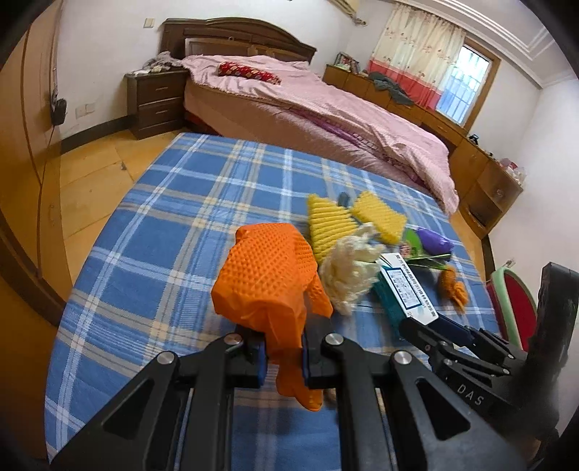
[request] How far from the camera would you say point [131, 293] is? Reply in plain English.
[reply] Point [131, 293] has a depth from the camera of 0.144 m.
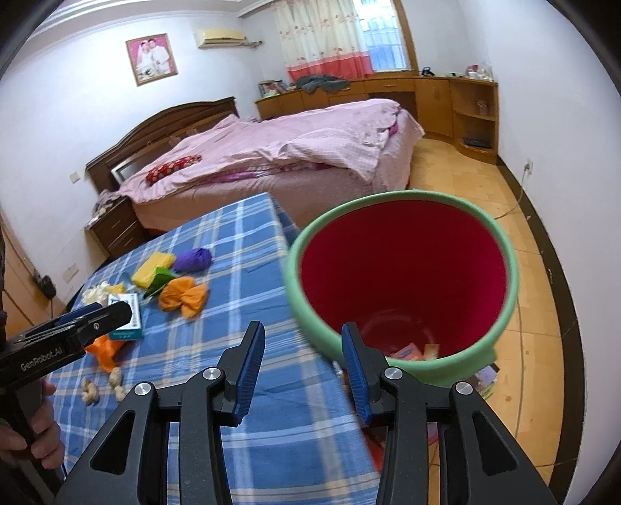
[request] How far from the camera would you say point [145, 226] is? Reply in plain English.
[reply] Point [145, 226] has a depth from the camera of 1.629 m.
